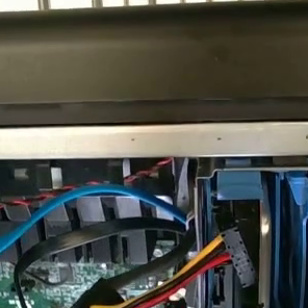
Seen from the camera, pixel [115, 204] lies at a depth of 21.5 centimetres.
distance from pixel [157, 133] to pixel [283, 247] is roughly 9.2 centimetres
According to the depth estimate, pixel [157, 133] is 13.4 centimetres from the camera.
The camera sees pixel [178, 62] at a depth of 12.7 centimetres.
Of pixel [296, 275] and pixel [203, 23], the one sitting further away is pixel [296, 275].
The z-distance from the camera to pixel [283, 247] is 18.5 centimetres.
